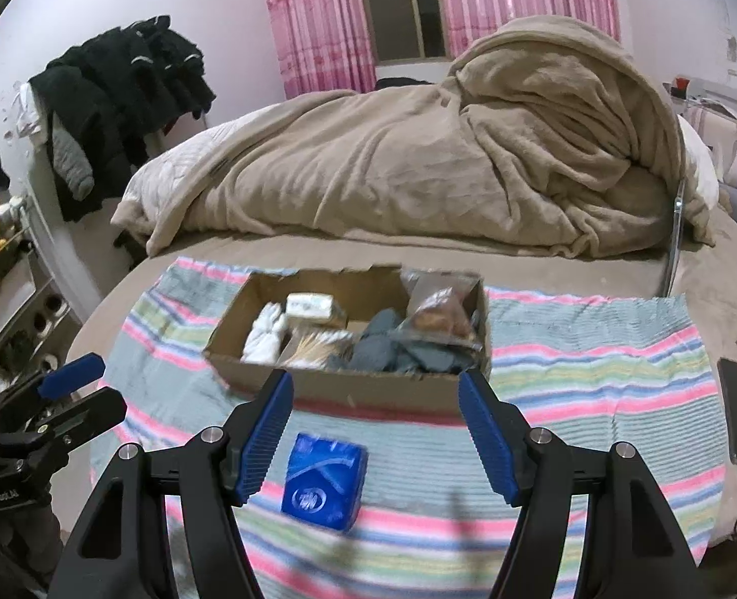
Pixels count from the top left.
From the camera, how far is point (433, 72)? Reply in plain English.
Estimated at 214.0 cm.

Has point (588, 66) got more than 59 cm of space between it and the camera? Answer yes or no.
No.

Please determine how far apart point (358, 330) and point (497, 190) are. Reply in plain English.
Around 29.7 cm, point to point.

